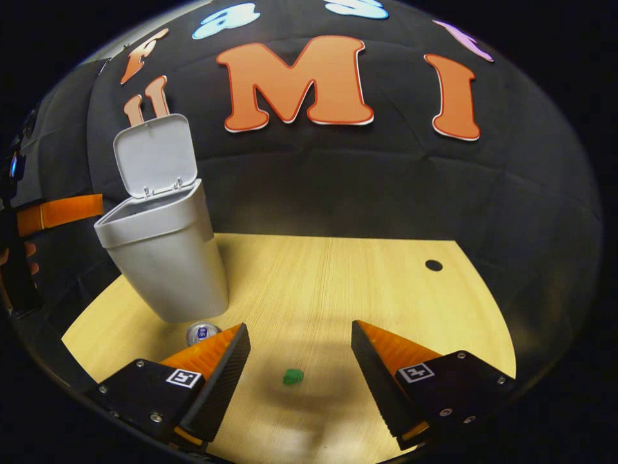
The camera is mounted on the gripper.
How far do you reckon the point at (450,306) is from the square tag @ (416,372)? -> 417 mm
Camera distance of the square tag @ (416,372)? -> 62 mm
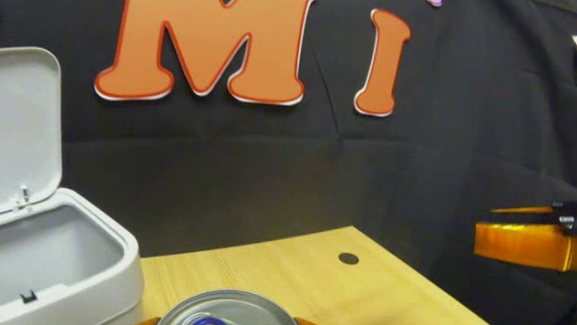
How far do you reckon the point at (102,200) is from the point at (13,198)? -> 211 mm
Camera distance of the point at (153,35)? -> 370 mm
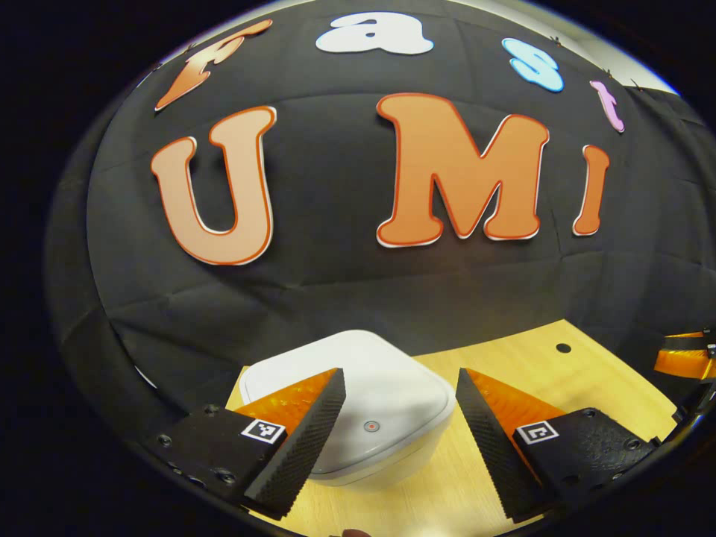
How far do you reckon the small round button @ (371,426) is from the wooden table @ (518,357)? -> 588 mm
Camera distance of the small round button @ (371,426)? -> 180 mm
